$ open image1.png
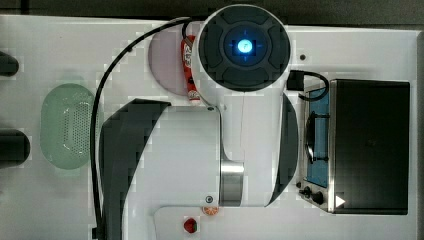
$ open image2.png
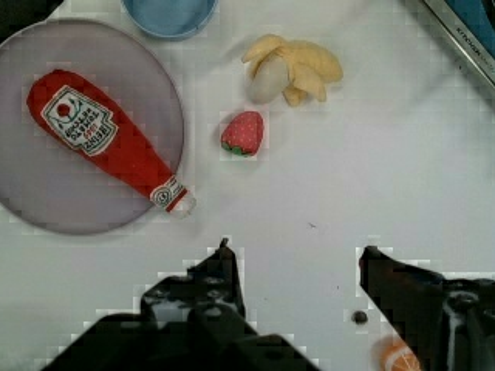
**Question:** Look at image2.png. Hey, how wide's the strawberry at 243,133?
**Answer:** 4.3 cm.

